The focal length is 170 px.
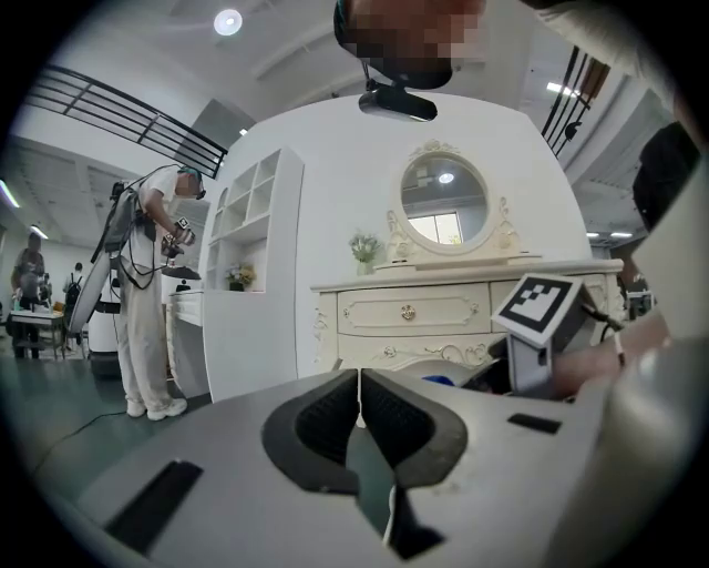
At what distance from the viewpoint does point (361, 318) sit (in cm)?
42.4

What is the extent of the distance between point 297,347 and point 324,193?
1.104 m

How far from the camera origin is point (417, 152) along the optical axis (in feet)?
2.617

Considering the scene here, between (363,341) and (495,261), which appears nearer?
(363,341)

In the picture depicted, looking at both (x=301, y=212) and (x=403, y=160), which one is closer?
(x=403, y=160)

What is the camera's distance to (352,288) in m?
0.445

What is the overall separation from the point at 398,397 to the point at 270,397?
61 mm

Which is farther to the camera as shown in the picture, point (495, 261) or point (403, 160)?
point (403, 160)

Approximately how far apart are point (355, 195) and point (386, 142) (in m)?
0.464

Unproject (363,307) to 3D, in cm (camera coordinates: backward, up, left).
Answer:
(-42.5, -6.0, -1.9)

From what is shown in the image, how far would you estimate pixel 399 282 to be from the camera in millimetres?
393

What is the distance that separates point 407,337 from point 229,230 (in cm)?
170.9

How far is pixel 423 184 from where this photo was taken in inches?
32.28

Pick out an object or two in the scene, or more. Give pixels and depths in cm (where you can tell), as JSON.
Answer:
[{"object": "oval mirror", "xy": [443, 205]}, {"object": "white carved dresser", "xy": [443, 317], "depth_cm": 36.5}]

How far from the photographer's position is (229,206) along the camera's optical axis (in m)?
1.260

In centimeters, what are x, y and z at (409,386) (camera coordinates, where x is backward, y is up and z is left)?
(-7.8, -5.4, -2.8)

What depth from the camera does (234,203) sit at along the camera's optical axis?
1.231m

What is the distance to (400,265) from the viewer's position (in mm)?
701
